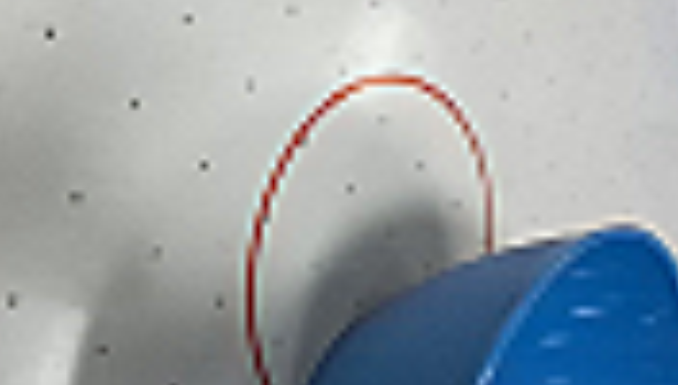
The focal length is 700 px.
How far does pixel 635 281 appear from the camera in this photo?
22.0cm

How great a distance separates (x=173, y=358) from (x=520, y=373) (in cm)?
13.2

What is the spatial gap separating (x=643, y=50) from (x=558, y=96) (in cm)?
9.4

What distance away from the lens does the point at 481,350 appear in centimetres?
15.4

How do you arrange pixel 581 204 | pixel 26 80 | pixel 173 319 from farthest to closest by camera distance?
pixel 581 204, pixel 173 319, pixel 26 80

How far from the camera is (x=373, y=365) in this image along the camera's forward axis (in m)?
0.173

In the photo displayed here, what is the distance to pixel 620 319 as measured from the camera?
0.234m

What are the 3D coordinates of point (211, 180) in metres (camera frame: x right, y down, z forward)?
(-0.032, -0.003, 0.172)

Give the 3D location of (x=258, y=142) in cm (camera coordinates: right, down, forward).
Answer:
(-2.1, -1.3, 18.3)

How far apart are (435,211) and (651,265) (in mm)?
66

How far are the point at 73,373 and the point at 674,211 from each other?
378 mm

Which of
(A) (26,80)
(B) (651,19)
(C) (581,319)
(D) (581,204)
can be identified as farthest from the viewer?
(B) (651,19)

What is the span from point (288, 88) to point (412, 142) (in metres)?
0.059

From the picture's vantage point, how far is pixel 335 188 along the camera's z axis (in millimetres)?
207

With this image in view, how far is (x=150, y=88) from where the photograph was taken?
15.6 cm

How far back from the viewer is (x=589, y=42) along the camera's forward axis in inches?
12.90

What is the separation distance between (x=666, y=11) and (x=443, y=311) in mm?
290

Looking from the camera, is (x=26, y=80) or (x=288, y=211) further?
(x=288, y=211)

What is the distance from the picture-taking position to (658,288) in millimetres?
221

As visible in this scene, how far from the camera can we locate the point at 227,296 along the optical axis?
0.180 meters

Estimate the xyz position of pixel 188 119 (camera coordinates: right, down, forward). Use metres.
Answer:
(-0.036, -0.018, 0.165)

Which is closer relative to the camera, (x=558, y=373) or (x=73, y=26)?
(x=73, y=26)

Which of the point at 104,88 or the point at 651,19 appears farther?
the point at 651,19
